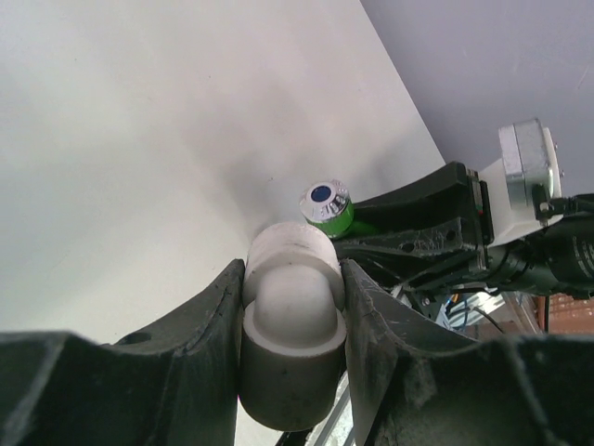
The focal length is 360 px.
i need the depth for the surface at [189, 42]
around 13.6 inches
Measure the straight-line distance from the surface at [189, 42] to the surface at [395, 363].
around 14.3 inches
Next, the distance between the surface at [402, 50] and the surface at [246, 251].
around 23.5 inches
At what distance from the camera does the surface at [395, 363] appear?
around 2.7 inches
